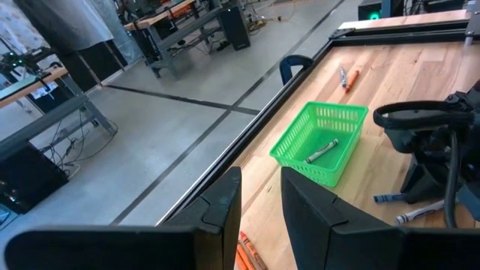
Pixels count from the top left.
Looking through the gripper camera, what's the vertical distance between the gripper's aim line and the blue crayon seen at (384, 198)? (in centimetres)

down: 13.8 centimeters

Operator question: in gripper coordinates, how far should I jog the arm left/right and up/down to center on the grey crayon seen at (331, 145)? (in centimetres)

right: 14.8 centimeters; down: 10.7 centimeters

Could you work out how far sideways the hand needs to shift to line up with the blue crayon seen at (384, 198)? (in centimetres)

right: 18.7 centimeters

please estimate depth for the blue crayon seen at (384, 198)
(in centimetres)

33.3 centimeters

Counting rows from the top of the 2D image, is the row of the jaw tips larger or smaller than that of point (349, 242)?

smaller

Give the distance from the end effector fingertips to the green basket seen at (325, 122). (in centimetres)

39.2 centimeters

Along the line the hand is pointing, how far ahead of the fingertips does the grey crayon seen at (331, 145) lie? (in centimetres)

30.4 centimeters

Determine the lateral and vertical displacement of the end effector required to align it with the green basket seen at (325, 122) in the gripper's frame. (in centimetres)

right: 15.1 centimeters; down: 7.8 centimeters

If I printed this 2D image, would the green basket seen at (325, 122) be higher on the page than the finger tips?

yes

